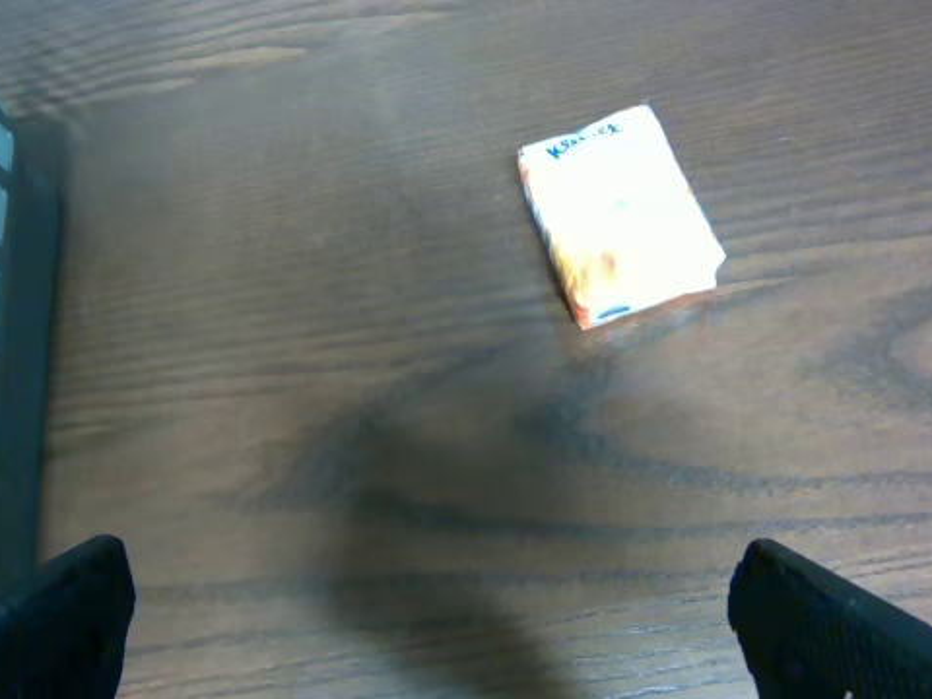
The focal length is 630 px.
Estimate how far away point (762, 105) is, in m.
0.263
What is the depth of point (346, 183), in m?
0.284
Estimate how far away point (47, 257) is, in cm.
28.5
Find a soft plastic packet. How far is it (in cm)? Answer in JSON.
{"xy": [639, 255], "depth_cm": 22.4}
